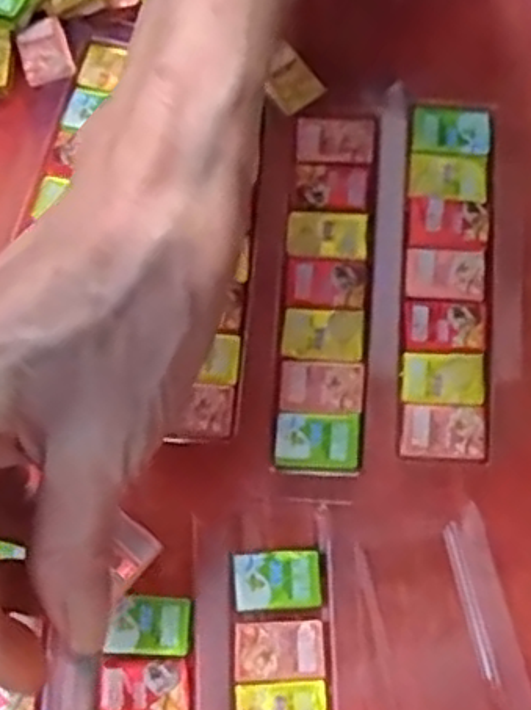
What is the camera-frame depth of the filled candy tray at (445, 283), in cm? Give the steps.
Opposite edges: (450, 105), (441, 461)
Physical size parallel to the image plane ≈ 11.4 cm
Apparent size = √((450 − 441)² + (461 − 105)²) = 356 px
Focal length ≈ 880 px
Distance = focal length × physical size / apparent size = 880 × 11.4 / 356 = 28.2 cm
